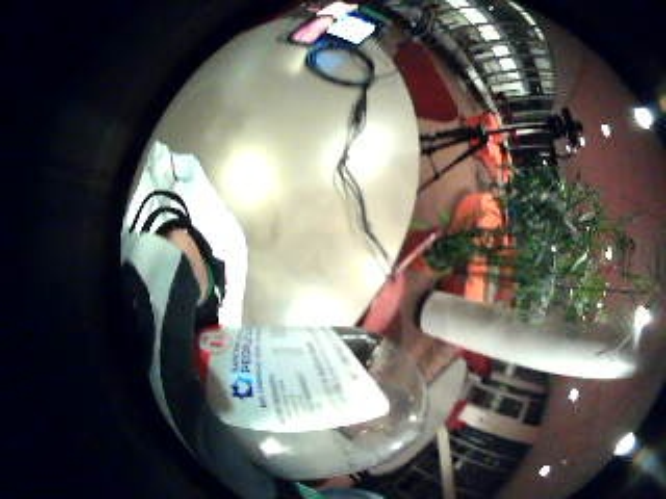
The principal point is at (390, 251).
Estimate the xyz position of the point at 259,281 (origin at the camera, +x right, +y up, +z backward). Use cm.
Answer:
(-17.6, -4.0, -18.2)

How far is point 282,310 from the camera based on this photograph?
0.204m

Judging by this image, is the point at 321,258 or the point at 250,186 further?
the point at 321,258

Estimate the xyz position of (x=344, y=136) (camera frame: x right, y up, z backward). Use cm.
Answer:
(-7.9, 19.8, -24.2)

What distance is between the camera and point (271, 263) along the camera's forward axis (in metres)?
0.193

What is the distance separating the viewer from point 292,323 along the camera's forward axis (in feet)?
0.701

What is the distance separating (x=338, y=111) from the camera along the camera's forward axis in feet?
0.737

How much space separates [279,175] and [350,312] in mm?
245

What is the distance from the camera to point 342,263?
264mm

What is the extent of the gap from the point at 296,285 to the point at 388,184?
0.241 m

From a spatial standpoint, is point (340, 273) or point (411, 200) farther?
point (411, 200)

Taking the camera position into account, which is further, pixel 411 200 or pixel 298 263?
pixel 411 200

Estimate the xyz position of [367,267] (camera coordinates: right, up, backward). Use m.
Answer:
(-0.041, -0.027, -0.296)

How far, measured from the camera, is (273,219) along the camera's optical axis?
191 millimetres

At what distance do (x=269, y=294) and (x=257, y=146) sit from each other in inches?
8.22

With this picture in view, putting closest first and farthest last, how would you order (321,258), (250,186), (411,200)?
1. (250,186)
2. (321,258)
3. (411,200)

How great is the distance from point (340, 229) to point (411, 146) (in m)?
0.261

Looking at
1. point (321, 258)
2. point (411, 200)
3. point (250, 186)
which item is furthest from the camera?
point (411, 200)

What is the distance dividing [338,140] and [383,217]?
0.162m

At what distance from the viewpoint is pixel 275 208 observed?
7.53 inches

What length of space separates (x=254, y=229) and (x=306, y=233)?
0.076 metres

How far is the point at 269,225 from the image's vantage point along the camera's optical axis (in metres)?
0.188

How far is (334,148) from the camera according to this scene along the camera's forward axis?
234mm
